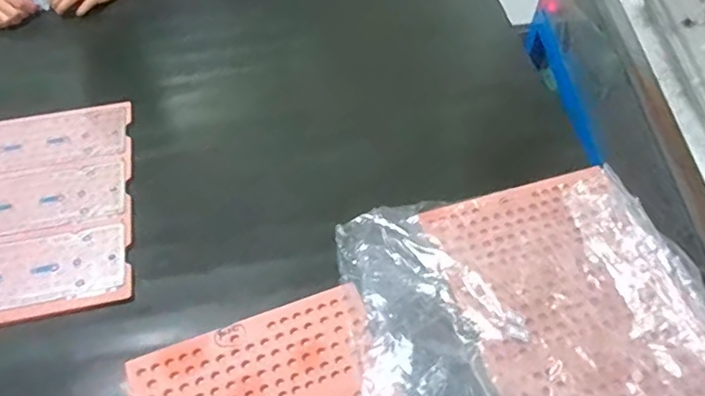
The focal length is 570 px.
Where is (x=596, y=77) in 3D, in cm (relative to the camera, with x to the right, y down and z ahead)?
(45.9, -22.4, 107.6)

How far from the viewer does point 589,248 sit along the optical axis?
0.739 metres

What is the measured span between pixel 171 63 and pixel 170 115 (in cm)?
13.9

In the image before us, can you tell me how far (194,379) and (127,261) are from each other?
0.195 m

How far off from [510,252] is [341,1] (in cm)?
58.9

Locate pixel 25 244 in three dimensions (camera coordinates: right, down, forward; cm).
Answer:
(-43.4, 6.3, 75.6)

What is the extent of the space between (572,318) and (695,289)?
15.5 centimetres

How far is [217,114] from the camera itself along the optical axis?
94.8cm

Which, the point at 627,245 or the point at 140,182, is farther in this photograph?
the point at 140,182

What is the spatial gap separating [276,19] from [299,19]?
0.162ft

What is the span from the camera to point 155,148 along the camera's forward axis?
888 mm

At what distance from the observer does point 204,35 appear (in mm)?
1075

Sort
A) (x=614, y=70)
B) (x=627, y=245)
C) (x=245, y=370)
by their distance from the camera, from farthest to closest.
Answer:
(x=614, y=70)
(x=627, y=245)
(x=245, y=370)

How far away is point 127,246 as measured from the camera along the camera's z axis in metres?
0.758

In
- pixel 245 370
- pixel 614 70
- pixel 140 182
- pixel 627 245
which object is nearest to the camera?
pixel 245 370

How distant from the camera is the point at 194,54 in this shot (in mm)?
1047

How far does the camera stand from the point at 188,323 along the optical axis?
68.6cm

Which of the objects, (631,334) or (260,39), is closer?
(631,334)

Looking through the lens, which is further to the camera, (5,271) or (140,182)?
(140,182)

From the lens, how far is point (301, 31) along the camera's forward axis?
3.447ft

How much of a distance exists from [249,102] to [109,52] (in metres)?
0.314

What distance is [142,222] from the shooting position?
2.579ft

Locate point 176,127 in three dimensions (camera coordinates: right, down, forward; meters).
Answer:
(-0.281, -0.110, 0.921)
